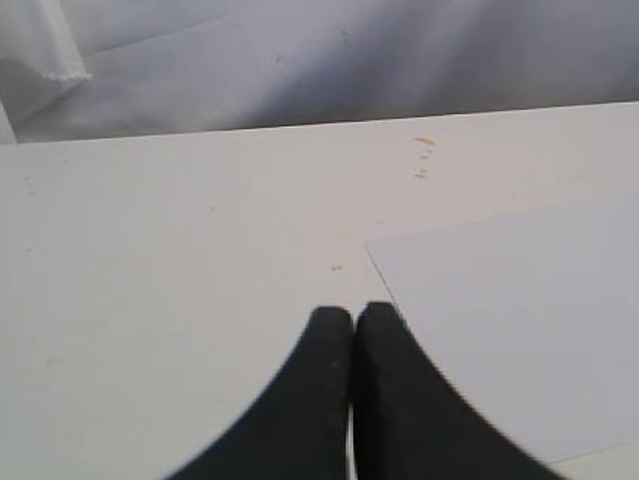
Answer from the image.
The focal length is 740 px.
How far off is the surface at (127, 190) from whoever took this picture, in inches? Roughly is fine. About 24 inches from the camera.
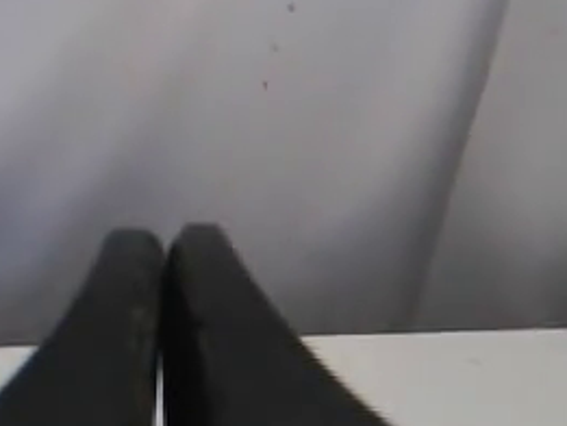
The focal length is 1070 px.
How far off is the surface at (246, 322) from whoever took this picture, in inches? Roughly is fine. About 4 inches from the camera.
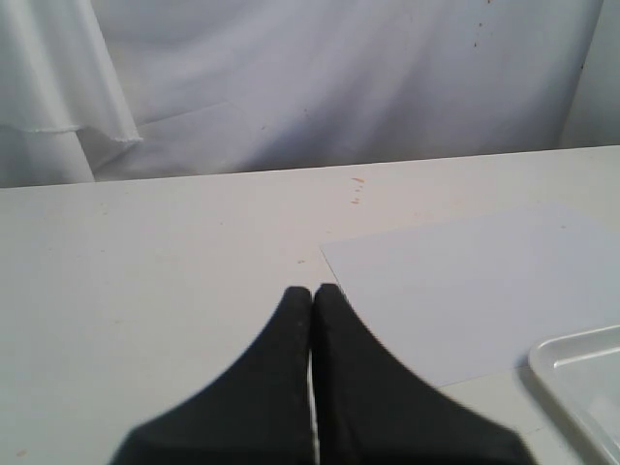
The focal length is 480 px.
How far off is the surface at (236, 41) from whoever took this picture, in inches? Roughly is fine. About 31 inches from the camera.
